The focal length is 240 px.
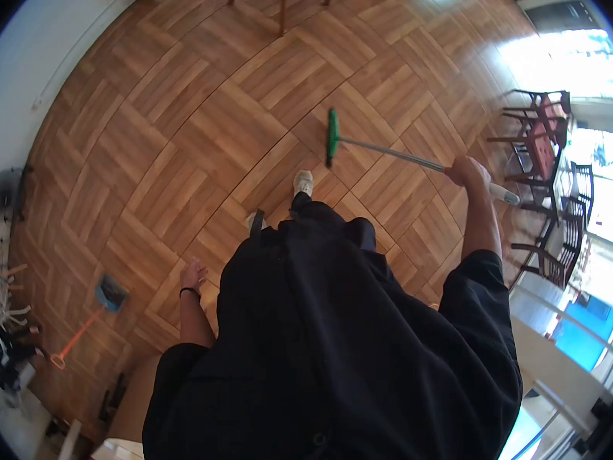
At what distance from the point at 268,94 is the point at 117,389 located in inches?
124.78

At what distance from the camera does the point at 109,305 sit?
1237 millimetres

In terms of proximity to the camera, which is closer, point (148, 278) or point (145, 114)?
point (145, 114)

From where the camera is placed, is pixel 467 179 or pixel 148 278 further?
pixel 148 278

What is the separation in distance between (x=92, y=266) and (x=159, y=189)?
2.809ft

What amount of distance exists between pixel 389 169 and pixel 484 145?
1175 mm

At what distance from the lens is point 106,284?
3.991 ft

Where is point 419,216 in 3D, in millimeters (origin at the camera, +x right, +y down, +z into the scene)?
(820, -102, 1580)

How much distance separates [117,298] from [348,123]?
197.5 centimetres

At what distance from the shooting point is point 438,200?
1547mm

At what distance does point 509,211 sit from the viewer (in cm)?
180.9

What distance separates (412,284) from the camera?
161.2cm

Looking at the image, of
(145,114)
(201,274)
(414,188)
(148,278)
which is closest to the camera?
(201,274)

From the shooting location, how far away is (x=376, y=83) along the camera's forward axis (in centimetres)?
128.3

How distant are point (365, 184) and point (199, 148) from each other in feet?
3.326

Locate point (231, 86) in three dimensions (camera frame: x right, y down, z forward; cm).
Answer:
(-42.3, -82.3, 113.1)

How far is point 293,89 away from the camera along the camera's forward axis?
120.9 centimetres

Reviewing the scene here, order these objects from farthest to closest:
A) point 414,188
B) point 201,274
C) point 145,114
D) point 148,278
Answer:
point 414,188 → point 148,278 → point 145,114 → point 201,274

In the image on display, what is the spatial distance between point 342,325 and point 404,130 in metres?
1.533

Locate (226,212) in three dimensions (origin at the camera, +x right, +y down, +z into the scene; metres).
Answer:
(-0.458, -0.101, 1.305)

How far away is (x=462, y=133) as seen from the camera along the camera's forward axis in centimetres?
149.0

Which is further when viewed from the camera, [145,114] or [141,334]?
[141,334]

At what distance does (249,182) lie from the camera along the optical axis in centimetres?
128.4
